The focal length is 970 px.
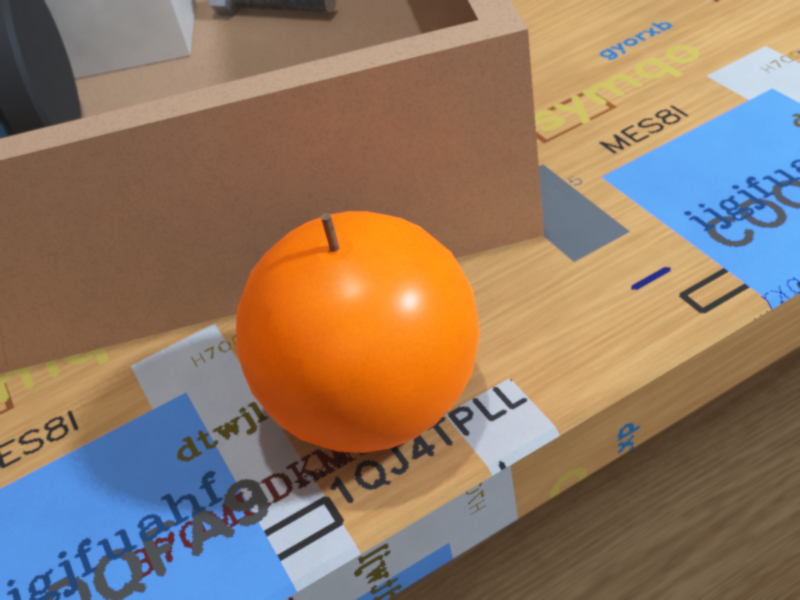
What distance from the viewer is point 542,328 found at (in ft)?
0.945

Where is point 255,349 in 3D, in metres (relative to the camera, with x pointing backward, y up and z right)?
(-0.238, -0.012, -0.035)

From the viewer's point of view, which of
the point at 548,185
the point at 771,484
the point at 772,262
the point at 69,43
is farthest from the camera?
the point at 771,484

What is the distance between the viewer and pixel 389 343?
0.746ft

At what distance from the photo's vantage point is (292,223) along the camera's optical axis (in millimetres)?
294

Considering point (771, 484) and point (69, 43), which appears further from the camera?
point (771, 484)

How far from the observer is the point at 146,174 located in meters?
0.273

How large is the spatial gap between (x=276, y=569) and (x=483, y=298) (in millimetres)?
105

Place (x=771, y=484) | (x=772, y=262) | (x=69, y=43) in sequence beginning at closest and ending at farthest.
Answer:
(x=772, y=262), (x=69, y=43), (x=771, y=484)

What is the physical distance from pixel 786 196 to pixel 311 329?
17.1cm

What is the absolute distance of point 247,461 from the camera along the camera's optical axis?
0.271 m

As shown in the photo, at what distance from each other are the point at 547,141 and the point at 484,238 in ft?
0.199

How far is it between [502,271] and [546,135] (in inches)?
2.85

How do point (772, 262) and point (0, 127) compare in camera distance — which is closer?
point (772, 262)

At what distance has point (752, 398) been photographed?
40.61 inches

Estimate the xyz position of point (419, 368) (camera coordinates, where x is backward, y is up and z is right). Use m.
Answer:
(-0.232, -0.016, 0.005)

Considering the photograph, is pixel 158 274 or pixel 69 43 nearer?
pixel 158 274

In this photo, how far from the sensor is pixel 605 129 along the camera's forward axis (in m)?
0.352

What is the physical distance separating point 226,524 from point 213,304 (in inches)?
3.13

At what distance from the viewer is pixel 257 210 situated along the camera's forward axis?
28.8cm

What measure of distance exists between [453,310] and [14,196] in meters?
0.128

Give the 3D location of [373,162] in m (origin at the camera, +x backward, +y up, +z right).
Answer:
(-0.285, 0.040, -0.008)

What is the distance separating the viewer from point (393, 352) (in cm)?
22.8
